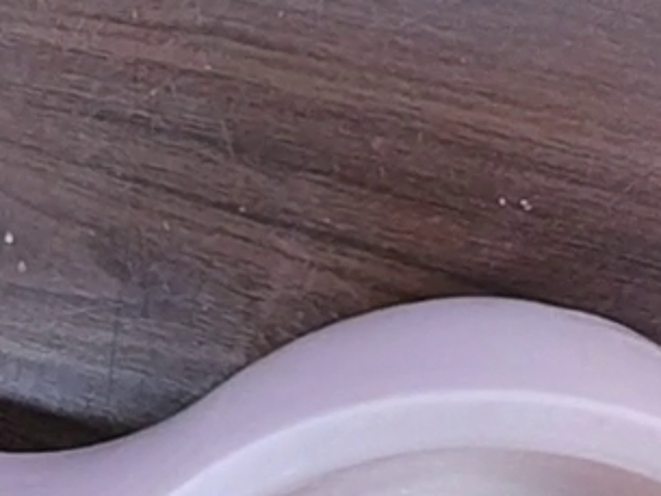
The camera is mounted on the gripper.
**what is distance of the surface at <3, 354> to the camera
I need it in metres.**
0.16

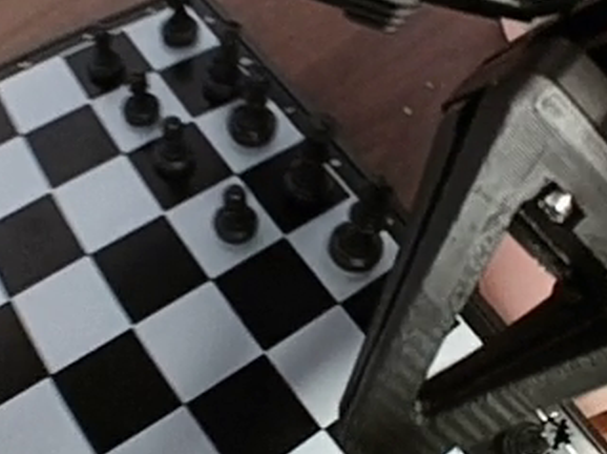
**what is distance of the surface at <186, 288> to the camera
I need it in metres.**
0.22

